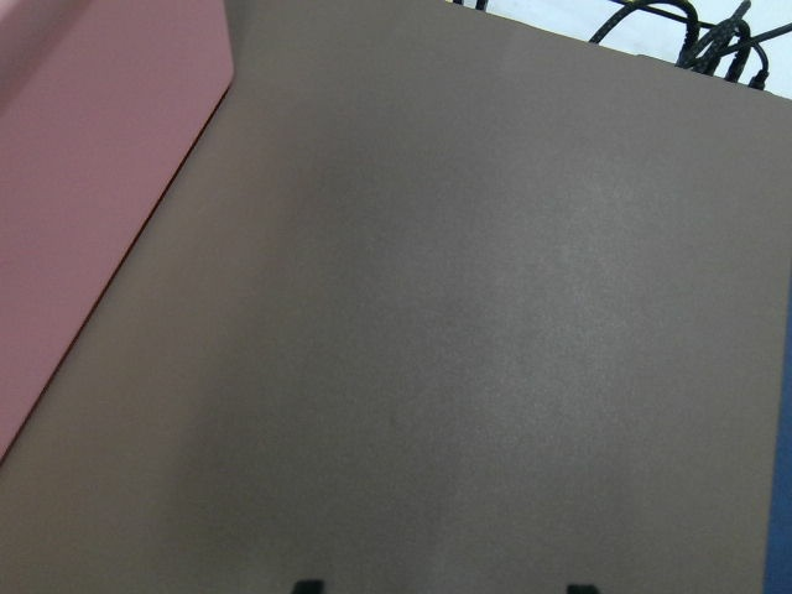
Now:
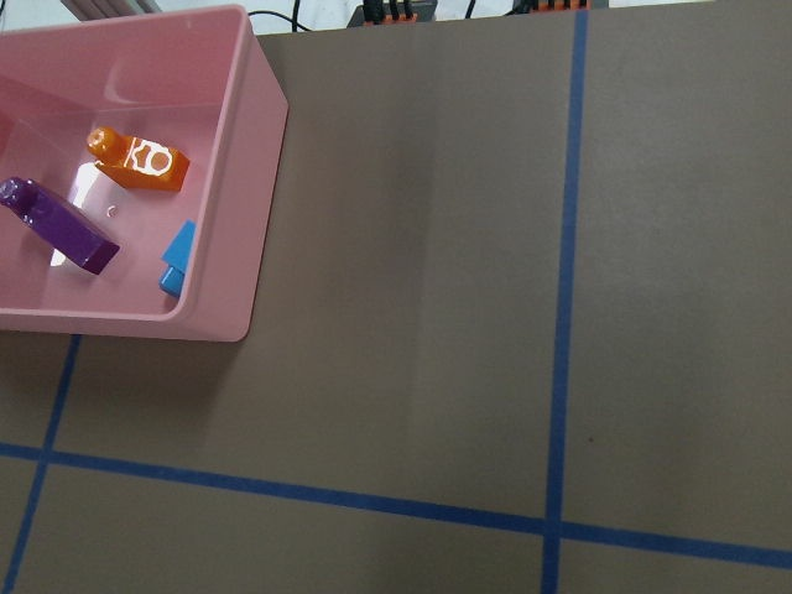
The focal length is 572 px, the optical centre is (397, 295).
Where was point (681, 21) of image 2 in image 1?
out of view
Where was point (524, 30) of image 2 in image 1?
[709, 110]
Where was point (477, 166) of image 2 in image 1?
[590, 339]
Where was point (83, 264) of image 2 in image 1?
out of view
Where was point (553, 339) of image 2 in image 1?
out of view
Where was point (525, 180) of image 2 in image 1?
[688, 405]
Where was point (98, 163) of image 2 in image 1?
out of view
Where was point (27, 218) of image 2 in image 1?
out of view
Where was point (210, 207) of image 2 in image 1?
out of view
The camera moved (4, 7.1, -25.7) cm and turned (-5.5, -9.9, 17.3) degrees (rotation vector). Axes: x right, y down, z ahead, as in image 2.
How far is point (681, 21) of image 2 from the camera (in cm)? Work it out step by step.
Same point in image 1: out of view, so can't triangulate
Estimated depth ≈ 44.7 cm
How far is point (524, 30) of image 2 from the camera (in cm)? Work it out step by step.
Same point in image 1: (709, 110)
Lens distortion: small
Corrected for the turn = (709, 110) rotated by (5.5, 9.9, -17.3) degrees = (776, -94)
Disparity in x = 776 - 524 = 252 px
Pixels from centre = 776 - 397 = 379 px
Depth = (focal length · move right - pixels from centre · move ahead) / disparity = (572 · 4 - 379 · (-25.7)) / 252 = (2288 - (-9740.3)) / 252 = 12028.3 / 252 = 47.7 cm
